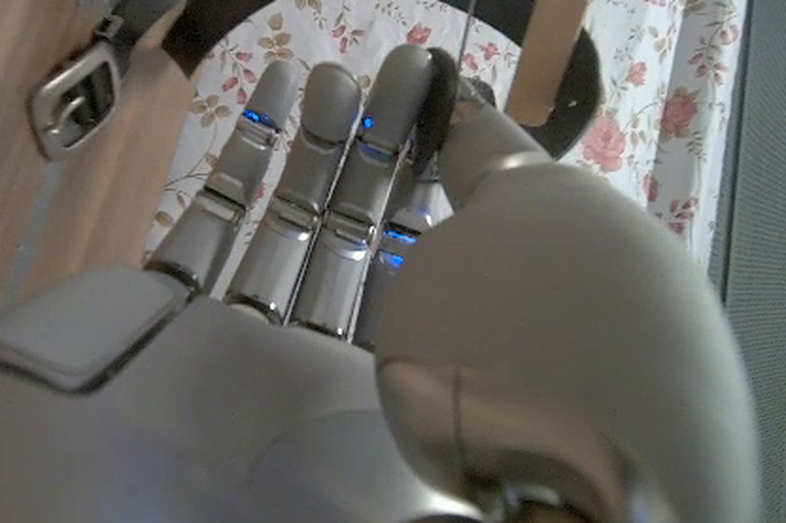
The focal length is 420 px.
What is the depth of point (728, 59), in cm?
71.6
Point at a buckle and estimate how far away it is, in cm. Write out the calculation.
Location: (72, 104)
Edges: (37, 141), (115, 62)
Size in pixels = √((115 − 37)² + (141 − 62)²) = 111 px
Actual size ≈ 6.8 cm
Depth = focal length × actual size / size in pixels = 420 × 6.8 / 111 = 25.7 cm
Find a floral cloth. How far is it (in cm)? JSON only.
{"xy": [669, 4], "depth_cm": 72.4}
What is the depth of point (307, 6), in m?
0.607
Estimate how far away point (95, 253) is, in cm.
37.1
